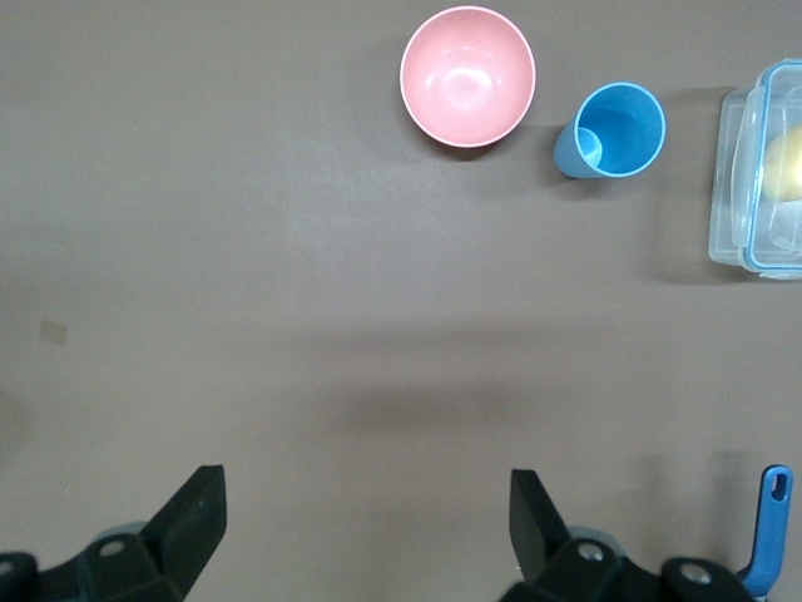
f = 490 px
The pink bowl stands 5.2 cm high.
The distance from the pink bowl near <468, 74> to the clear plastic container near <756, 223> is 34.5 cm.
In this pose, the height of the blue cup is 10.5 cm.
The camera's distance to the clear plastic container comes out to 51.0 cm.
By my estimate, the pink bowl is 51.8 cm from the camera.
